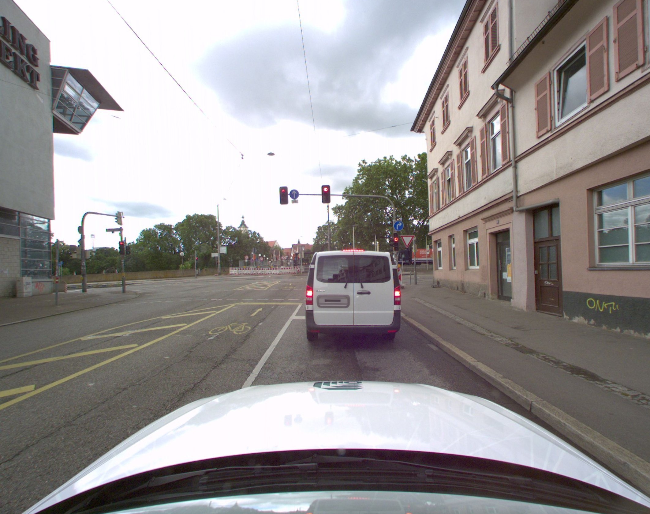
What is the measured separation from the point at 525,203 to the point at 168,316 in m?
11.4

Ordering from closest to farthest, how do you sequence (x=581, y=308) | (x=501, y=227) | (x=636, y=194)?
(x=636, y=194)
(x=581, y=308)
(x=501, y=227)

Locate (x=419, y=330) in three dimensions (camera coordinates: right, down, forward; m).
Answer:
(2.25, 1.71, 6.87)

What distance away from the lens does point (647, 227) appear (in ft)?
18.2

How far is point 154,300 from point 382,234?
39.2 m

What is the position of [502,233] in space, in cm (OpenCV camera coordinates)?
(679, -87, 1119)

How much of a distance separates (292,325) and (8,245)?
18.8m

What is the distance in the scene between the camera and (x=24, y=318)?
10.7 meters

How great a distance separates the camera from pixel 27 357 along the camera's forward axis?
17.5 feet

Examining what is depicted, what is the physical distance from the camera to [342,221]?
145 ft

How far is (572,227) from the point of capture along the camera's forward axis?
712 centimetres

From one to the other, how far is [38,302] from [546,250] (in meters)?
21.2

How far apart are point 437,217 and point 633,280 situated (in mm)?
12360

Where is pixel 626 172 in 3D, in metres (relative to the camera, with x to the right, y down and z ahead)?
(6.01, -1.66, 5.80)

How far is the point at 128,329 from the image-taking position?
7.60 meters

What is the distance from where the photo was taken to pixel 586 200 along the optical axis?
6.75 meters

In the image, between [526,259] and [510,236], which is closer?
[526,259]

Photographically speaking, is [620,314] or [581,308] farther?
[581,308]

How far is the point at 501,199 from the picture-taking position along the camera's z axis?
10055 millimetres

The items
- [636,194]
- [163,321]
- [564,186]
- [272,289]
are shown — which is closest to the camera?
[636,194]

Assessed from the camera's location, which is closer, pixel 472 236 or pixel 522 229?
pixel 522 229

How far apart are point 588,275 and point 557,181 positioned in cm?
254

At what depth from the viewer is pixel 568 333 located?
592 centimetres
